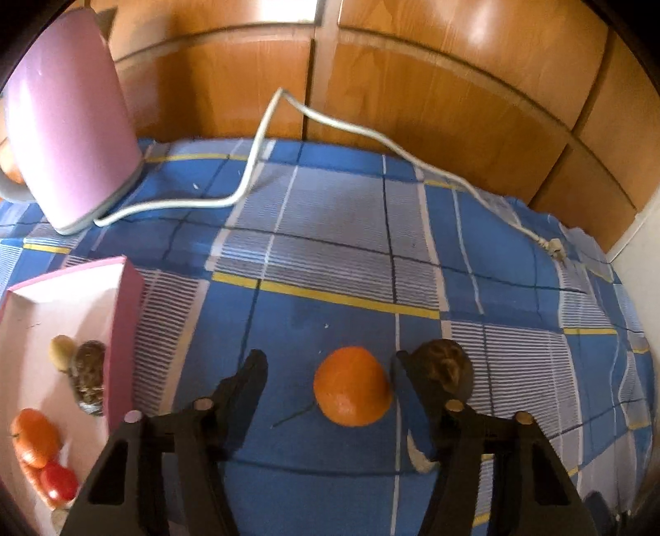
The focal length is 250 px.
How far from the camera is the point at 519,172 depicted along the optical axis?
281 mm

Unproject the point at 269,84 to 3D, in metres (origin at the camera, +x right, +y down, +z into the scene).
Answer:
(-0.072, -0.249, 0.232)

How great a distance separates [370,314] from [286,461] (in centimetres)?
10.6

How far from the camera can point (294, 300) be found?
0.536 feet

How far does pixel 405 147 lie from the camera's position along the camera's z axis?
0.292 m

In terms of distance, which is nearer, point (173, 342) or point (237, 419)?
point (237, 419)

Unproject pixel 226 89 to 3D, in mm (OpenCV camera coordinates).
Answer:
(-130, -253, 232)

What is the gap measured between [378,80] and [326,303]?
268mm

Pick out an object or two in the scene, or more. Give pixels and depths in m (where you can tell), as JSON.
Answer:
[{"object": "pink kettle", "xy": [70, 136]}, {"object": "orange", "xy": [353, 388], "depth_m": 0.106}, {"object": "plug", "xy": [555, 250]}, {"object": "pink box", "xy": [124, 330], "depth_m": 0.112}, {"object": "brown kiwi-like fruit", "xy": [448, 365], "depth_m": 0.131}, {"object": "blue checked cloth", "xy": [338, 256], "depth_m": 0.189}]

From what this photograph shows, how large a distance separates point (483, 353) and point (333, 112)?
31.0 cm

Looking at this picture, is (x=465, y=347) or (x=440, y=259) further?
(x=440, y=259)

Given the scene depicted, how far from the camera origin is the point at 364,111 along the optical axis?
258mm

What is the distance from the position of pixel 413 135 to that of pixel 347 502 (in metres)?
0.374

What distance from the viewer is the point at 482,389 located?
0.485 feet

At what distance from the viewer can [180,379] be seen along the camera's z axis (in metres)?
0.121

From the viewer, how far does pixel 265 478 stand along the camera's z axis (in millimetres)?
102

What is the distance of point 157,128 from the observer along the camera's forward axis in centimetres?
26.4

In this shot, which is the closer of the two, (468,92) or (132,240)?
(132,240)
